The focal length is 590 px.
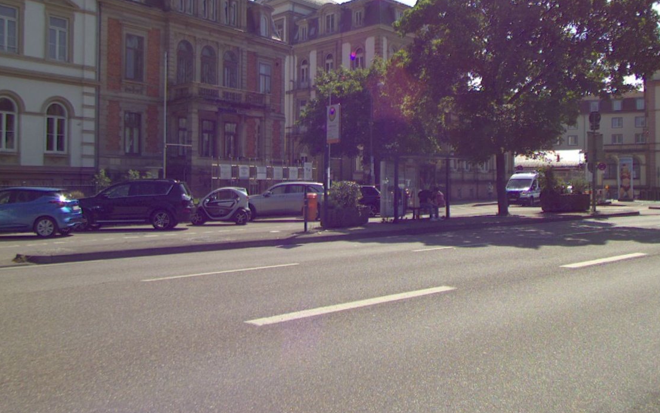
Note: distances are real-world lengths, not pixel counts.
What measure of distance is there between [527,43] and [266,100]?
19.8 m

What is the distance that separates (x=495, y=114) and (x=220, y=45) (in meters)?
19.4

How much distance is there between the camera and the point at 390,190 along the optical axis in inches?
803

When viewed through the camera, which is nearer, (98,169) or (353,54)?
(98,169)

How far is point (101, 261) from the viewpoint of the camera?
1110cm

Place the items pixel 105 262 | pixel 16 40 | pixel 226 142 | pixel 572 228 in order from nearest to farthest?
1. pixel 105 262
2. pixel 572 228
3. pixel 16 40
4. pixel 226 142

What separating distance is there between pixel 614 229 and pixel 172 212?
1386 cm

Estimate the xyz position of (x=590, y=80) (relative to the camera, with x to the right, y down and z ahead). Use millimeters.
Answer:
(9612, -4485, 22058)

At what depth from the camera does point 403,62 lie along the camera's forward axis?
2382cm

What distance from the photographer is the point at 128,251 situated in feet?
39.8

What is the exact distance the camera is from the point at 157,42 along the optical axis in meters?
33.1

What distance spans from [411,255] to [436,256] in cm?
49

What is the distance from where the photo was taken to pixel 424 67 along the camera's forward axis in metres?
24.5

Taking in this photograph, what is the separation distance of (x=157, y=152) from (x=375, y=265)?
25733 millimetres

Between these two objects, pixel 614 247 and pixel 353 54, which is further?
pixel 353 54

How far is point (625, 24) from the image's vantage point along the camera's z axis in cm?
2102

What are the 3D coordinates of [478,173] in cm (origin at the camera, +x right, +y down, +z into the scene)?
(1304, -279, 5276)

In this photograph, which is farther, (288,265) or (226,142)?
(226,142)

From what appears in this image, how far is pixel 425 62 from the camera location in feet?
74.7

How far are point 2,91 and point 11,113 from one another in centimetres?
104

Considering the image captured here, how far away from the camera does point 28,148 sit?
27.6m

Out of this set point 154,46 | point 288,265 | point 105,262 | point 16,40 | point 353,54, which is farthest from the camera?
point 353,54

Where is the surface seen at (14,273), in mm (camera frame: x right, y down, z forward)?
(-5201, 1054, 9601)
